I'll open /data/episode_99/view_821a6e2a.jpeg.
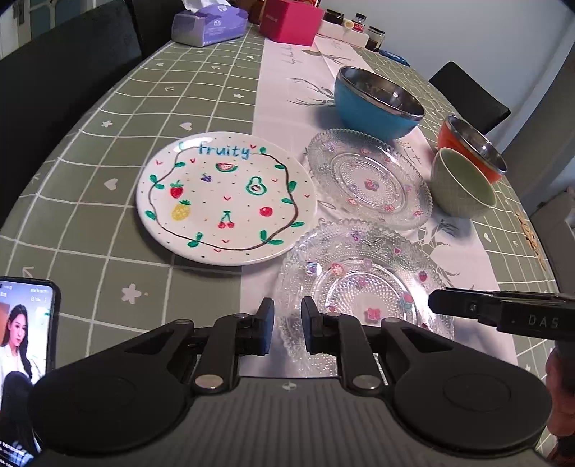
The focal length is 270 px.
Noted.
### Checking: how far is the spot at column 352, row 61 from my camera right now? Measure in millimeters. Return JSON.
{"value_mm": 589}

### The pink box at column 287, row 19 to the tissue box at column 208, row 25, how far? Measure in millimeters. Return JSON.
{"value_mm": 217}

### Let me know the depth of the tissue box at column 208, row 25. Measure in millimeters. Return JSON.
{"value_mm": 387}

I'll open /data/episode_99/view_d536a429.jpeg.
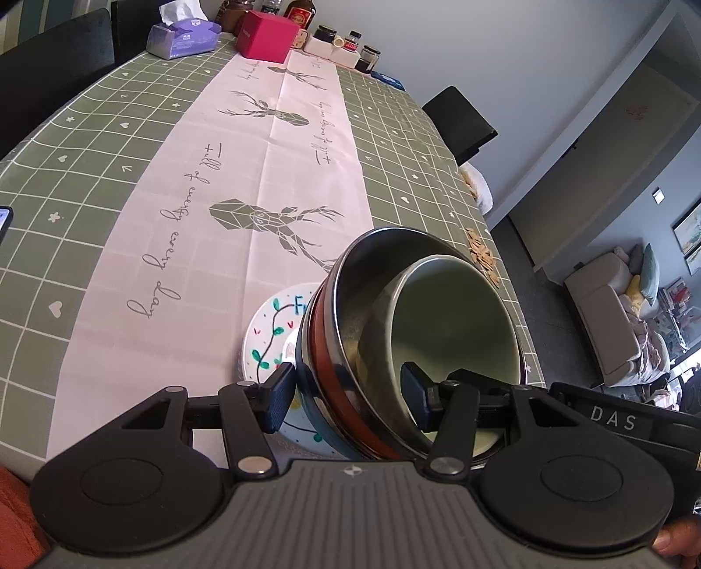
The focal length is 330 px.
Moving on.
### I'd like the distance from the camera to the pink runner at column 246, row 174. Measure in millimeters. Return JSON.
{"value_mm": 372}

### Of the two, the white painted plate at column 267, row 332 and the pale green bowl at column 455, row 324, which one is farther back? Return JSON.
{"value": "white painted plate"}

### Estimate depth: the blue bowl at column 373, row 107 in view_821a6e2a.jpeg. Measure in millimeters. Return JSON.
{"value_mm": 270}

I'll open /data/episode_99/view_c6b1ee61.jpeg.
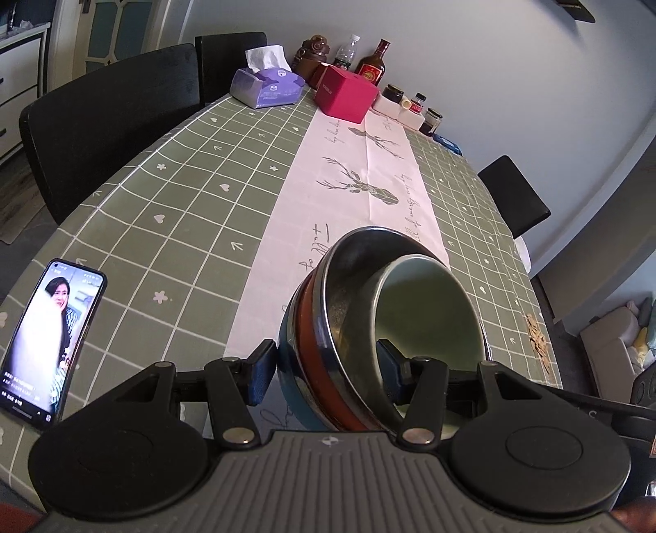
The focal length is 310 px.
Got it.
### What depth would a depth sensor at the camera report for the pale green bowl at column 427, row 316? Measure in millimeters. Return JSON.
{"value_mm": 184}

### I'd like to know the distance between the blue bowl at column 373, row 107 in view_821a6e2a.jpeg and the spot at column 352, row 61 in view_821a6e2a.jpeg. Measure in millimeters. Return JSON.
{"value_mm": 463}

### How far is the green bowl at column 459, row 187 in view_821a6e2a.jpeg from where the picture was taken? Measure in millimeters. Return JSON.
{"value_mm": 243}

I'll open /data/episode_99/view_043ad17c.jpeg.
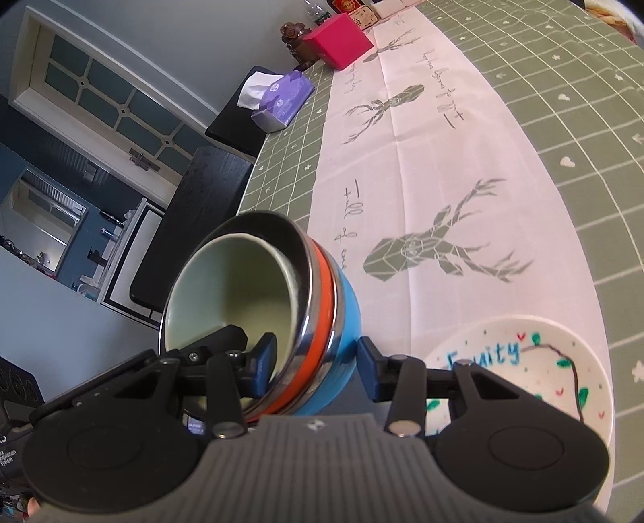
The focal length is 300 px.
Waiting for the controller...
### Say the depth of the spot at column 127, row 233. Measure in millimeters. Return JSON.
{"value_mm": 1679}

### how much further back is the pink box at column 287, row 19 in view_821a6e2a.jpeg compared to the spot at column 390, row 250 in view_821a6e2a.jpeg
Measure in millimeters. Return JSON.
{"value_mm": 268}

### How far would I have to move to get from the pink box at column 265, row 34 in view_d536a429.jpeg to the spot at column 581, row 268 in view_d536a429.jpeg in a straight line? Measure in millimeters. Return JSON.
{"value_mm": 2734}

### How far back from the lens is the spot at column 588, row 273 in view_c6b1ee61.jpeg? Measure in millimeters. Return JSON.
{"value_mm": 1925}

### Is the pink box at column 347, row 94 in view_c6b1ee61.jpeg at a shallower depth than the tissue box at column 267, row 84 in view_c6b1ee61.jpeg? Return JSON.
{"value": false}

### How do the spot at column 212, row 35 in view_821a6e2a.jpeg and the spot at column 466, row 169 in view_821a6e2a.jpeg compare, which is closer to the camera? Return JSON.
{"value": "spot at column 466, row 169 in view_821a6e2a.jpeg"}

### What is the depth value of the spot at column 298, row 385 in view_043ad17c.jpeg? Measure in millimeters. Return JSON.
{"value_mm": 120}

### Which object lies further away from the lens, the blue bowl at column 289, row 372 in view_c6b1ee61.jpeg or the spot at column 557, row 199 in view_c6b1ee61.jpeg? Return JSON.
{"value": "spot at column 557, row 199 in view_c6b1ee61.jpeg"}

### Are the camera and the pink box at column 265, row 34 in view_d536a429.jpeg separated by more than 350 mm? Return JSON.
{"value": true}

